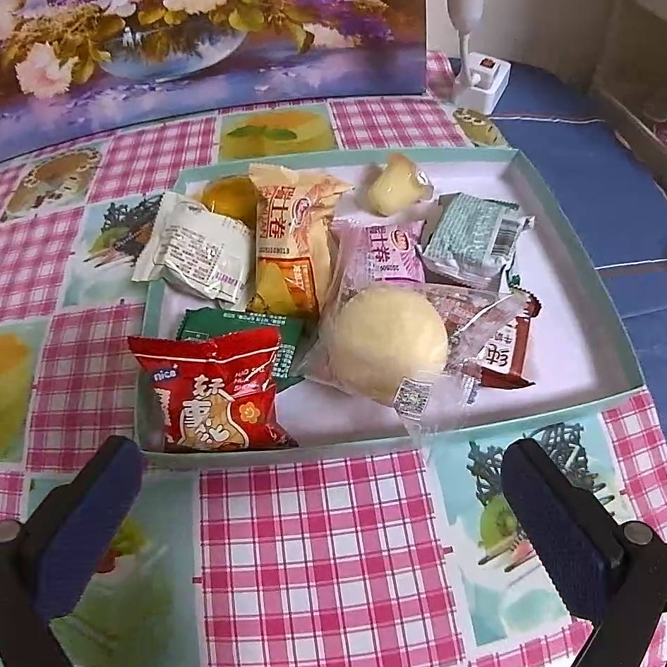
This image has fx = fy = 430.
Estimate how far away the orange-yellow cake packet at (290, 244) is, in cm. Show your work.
Real span: about 8.8 cm
Edge pixels: (280, 315), (301, 172)
Span in pixels = sqrt((301 - 280)^2 + (315 - 172)^2) = 145 px
Distance from the camera = focal length * real span / span in pixels = 430 * 8.8 / 145 = 26.1 cm
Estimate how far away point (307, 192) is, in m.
0.245
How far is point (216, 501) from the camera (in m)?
0.214
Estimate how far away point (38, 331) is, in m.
0.284
